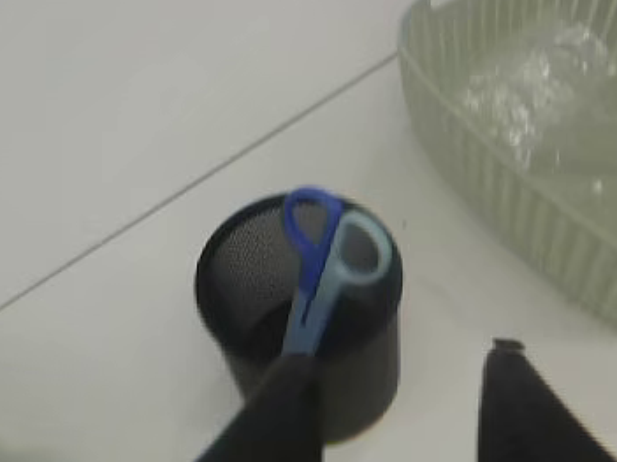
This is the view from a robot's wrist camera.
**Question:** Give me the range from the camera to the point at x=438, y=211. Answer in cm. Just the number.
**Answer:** 47.0

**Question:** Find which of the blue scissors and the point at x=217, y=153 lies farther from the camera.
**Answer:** point at x=217, y=153

